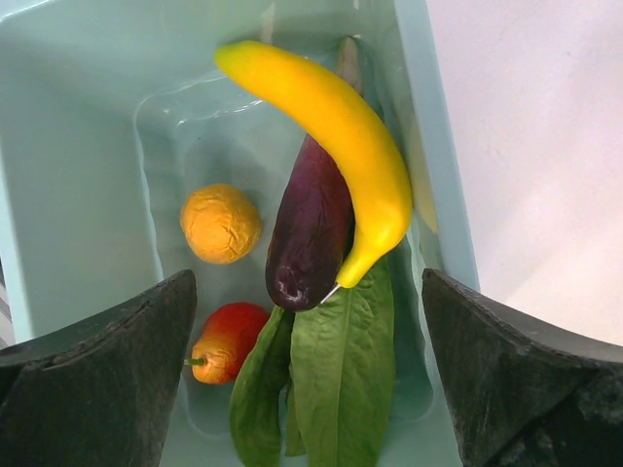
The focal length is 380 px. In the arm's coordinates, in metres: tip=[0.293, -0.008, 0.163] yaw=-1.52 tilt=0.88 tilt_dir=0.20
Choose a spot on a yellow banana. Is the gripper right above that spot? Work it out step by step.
Yellow banana: pixel (332, 125)
Where the gripper would land: (329, 266)
Offset right in the image ≈ 0.003 m
Offset up in the image ≈ 0.076 m
Image right, in the arm's axes = (cos(yaw), sin(yaw)) = (cos(-1.52), sin(-1.52)) = (0.051, -0.999)
Image up, in the arm's axes = (-sin(yaw), cos(yaw)) = (0.999, 0.051)
Move = offset right · image right + offset up · image up = 0.003 · (0.051, -0.999) + 0.076 · (0.999, 0.051) = (0.076, 0.001) m
New position = tip + move = (0.293, -0.008) + (0.076, 0.001) = (0.369, -0.007) m
Distance to move = √(0.076² + 0.001²) = 0.076 m
Lined up (within 0.02 m)? 0.076 ≥ 0.02, so no
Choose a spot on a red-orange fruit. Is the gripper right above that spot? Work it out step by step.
Red-orange fruit: pixel (230, 341)
Where the gripper would land: (329, 266)
Offset right in the image ≈ -0.075 m
Offset up in the image ≈ -0.056 m
Image right, in the arm's axes = (cos(yaw), sin(yaw)) = (cos(-1.52), sin(-1.52)) = (0.051, -0.999)
Image up, in the arm's axes = (-sin(yaw), cos(yaw)) = (0.999, 0.051)
Move = offset right · image right + offset up · image up = -0.075 · (0.051, -0.999) + (-0.056) · (0.999, 0.051) = (-0.060, 0.072) m
New position = tip + move = (0.293, -0.008) + (-0.060, 0.072) = (0.233, 0.064) m
Distance to move = √((-0.060)² + 0.072²) = 0.094 m
Lined up (within 0.02 m)? 0.094 ≥ 0.02, so no
